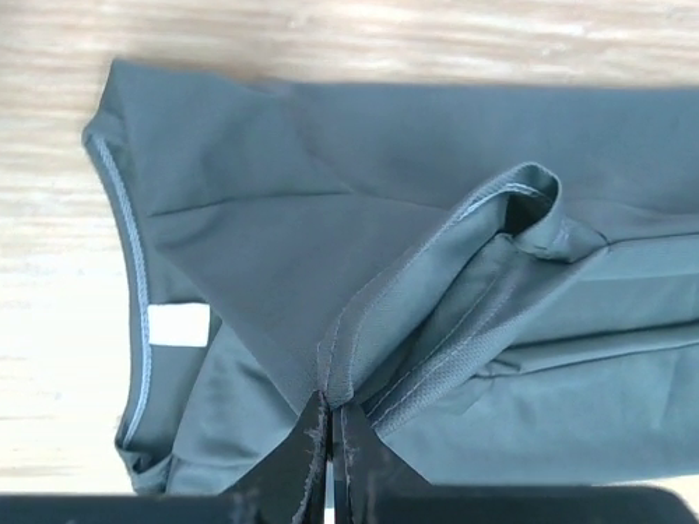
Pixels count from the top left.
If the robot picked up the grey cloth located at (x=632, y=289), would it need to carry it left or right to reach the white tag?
left

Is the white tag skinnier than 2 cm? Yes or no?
No.

